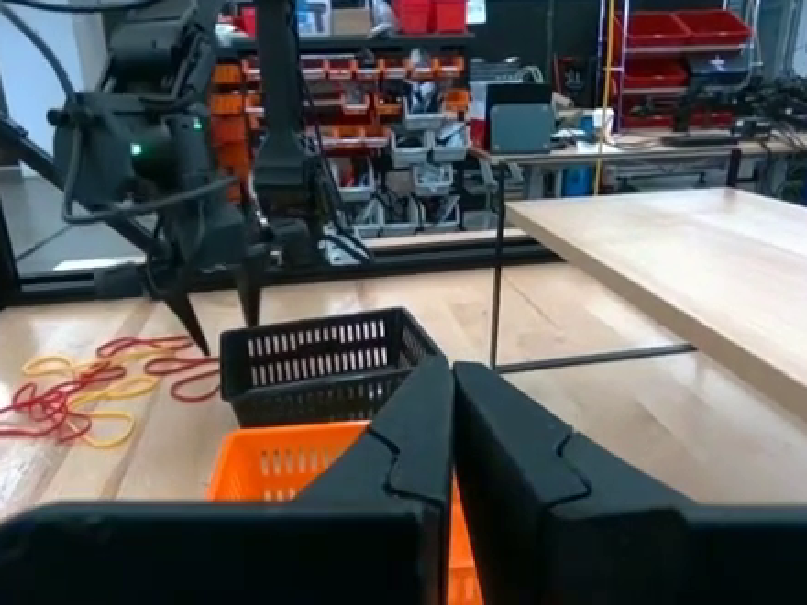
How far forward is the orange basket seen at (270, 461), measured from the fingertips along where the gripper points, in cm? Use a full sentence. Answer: Projected onto the approach axis, the distance from the fingertips to the orange basket seen at (270, 461) comes to 18.4 cm.
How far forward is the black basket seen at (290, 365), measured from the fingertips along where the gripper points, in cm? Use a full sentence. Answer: Projected onto the approach axis, the distance from the fingertips to the black basket seen at (290, 365) comes to 34.1 cm.
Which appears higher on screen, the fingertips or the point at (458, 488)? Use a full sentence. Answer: The fingertips are higher in the 2D image.
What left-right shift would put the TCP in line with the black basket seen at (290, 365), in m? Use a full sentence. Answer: Relative to the jaws, the side-to-side position of the black basket seen at (290, 365) is 0.095 m left.
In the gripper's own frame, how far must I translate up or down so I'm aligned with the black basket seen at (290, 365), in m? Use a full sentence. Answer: The gripper's vertical error to the black basket seen at (290, 365), expressed in its own frame, is 0.187 m down.
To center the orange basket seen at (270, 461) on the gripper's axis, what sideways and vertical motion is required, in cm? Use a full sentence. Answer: The in-plane displacement from the gripper axis to the orange basket seen at (270, 461) amounts to 8.0 cm left and 16.1 cm down.
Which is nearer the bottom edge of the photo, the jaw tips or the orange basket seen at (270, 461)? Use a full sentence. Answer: The orange basket seen at (270, 461) is closer to the bottom edge than the jaw tips.
